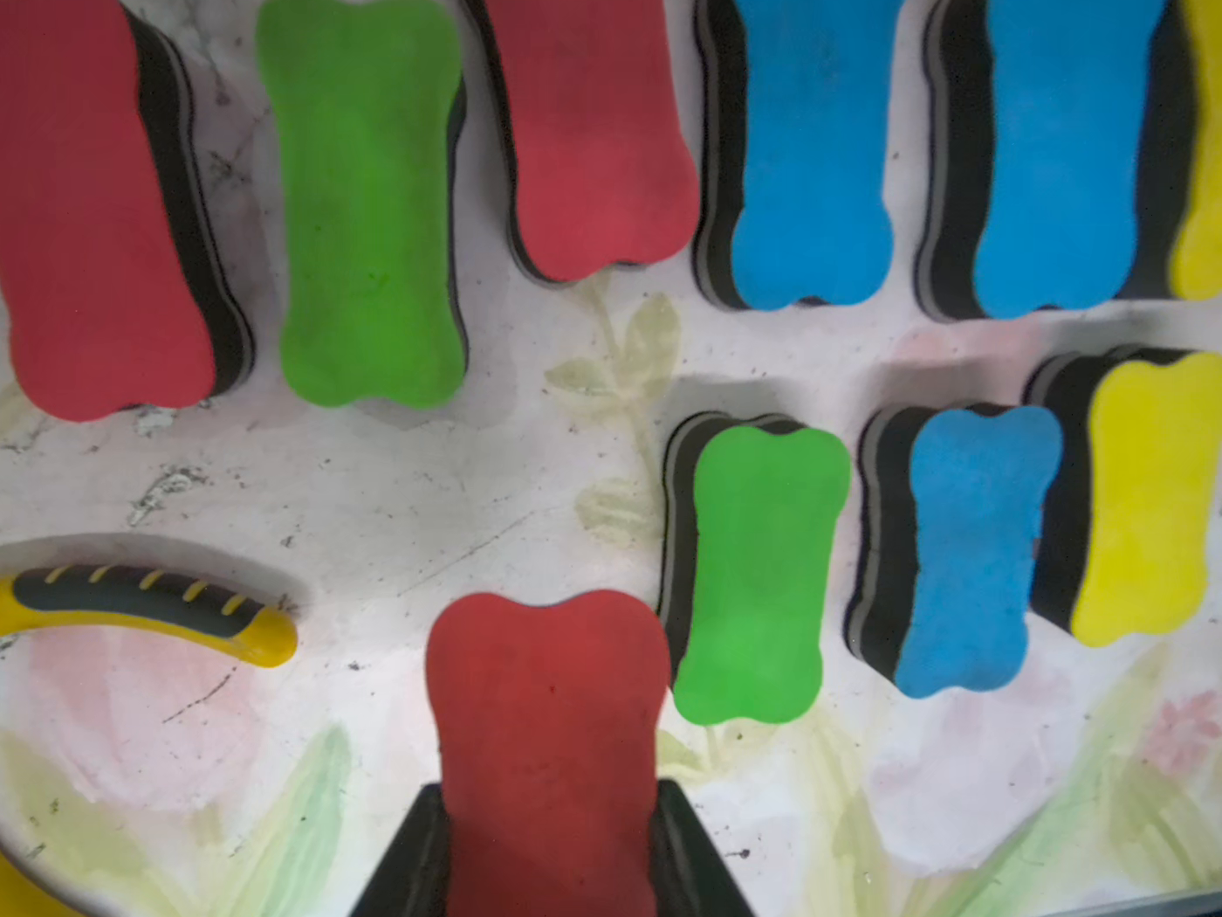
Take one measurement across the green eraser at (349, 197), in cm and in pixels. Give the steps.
Real span ≈ 3.1 cm
Edges: (283, 198), (451, 196)
Apparent span = √((451 - 283)² + (198 - 196)²) = 168 px
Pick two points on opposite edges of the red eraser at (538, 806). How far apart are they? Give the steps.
Real span ≈ 3.2 cm
Edges: (445, 806), (655, 806)
Apparent span = 655 - 445 = 210 px
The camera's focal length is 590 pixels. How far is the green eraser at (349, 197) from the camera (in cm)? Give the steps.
Depth = focal length × real span / apparent span = 590 × 3.1 / 168 = 10.9 cm
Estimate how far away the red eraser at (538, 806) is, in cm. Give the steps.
Depth = focal length × real span / apparent span = 590 × 3.2 / 210 = 9.0 cm
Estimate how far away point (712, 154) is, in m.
0.131
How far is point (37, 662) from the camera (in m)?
0.147
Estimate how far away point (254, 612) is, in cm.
13.8
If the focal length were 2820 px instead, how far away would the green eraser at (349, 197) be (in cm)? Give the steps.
Depth = focal length × real span / apparent span = 2820 × 3.1 / 168 = 52.0 cm
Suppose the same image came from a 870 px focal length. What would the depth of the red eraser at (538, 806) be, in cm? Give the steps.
Depth = focal length × real span / apparent span = 870 × 3.2 / 210 = 13.3 cm
